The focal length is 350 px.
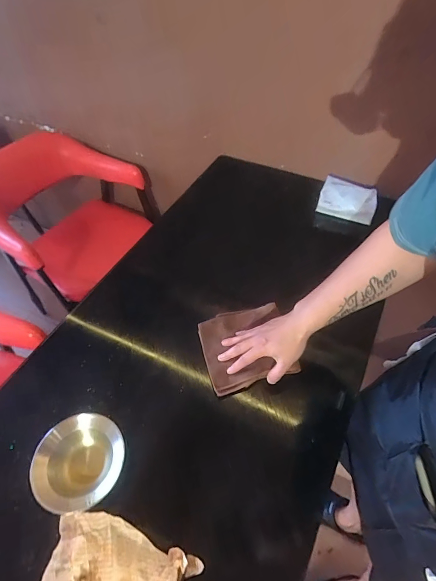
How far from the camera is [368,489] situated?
64.0 centimetres

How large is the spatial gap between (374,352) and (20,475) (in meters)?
1.279

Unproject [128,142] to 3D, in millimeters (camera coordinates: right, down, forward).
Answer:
(-319, -527, 1230)

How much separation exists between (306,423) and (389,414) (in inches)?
20.31

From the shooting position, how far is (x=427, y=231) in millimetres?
405

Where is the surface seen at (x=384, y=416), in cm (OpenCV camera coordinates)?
(25.5, 19.4, 53.0)

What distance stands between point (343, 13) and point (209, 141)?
0.495 meters

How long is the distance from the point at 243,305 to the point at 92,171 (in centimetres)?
86.5

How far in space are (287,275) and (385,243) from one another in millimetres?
1043

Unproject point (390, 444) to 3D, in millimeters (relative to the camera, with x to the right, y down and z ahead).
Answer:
(247, 220, 495)

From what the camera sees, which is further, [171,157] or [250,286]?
[250,286]

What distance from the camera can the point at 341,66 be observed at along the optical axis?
2.826 ft

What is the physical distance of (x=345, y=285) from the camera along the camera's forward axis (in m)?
0.522

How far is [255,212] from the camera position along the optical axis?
1.194 metres

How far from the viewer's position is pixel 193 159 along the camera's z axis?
120.7 centimetres

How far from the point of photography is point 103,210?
1.438 metres

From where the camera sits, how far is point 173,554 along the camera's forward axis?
40.0 cm

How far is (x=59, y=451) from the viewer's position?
21.02 inches

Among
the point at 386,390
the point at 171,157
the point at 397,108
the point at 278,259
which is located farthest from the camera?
the point at 278,259

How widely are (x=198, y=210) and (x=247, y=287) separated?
0.593 meters

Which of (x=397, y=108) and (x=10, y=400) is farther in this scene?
(x=397, y=108)

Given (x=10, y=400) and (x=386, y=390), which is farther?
(x=10, y=400)

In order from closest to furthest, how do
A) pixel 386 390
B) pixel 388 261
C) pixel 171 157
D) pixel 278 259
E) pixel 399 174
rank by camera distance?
1. pixel 388 261
2. pixel 386 390
3. pixel 399 174
4. pixel 171 157
5. pixel 278 259
